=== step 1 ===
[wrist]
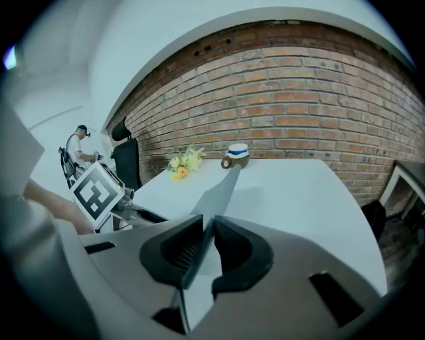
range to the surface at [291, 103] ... 0.354 meters.
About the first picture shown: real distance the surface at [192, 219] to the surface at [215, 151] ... 0.588 meters.
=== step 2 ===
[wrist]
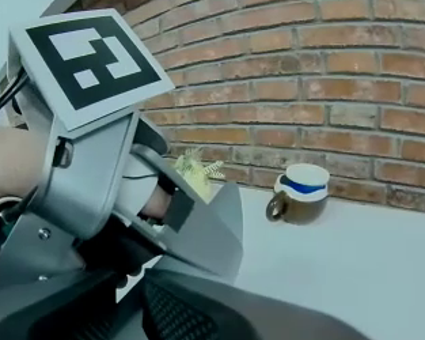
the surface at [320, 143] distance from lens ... 0.526 meters.
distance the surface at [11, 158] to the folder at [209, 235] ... 0.129 meters.
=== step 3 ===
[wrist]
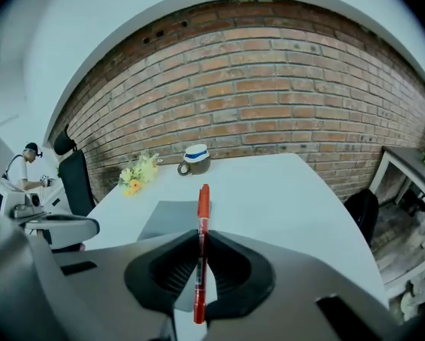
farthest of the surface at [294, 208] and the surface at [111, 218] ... The surface at [111, 218].
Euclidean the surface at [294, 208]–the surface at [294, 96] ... 0.473 meters.
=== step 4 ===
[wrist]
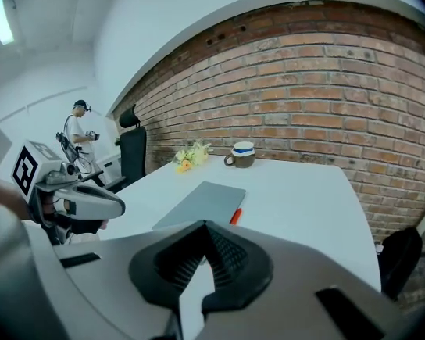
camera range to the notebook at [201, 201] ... 0.321 meters.
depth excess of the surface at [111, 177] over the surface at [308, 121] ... 1.037 meters.
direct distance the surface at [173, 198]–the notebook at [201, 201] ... 0.107 meters.
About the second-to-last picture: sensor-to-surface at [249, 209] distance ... 0.247 meters.
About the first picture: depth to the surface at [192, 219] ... 0.096 meters.
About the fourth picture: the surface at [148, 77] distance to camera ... 0.803 meters.
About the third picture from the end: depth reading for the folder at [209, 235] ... 0.134 meters.
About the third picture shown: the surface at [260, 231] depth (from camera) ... 0.197 meters.
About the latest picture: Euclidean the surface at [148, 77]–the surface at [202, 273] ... 1.314 meters.
